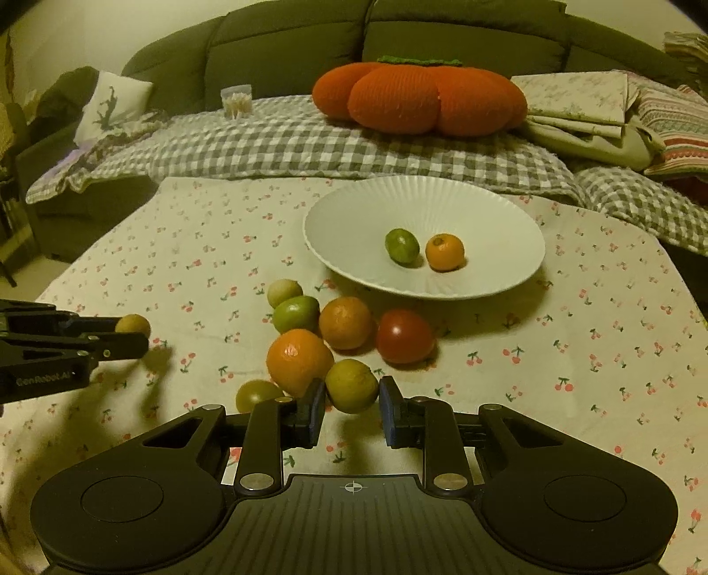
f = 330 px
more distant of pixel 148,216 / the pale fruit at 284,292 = pixel 148,216
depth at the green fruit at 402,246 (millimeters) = 272
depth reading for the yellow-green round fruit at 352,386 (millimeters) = 131
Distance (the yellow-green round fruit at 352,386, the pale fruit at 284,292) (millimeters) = 131
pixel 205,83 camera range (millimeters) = 898
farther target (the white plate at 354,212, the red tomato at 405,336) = white plate
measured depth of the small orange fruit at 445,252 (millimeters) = 262
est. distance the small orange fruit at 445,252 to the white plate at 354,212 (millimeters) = 105
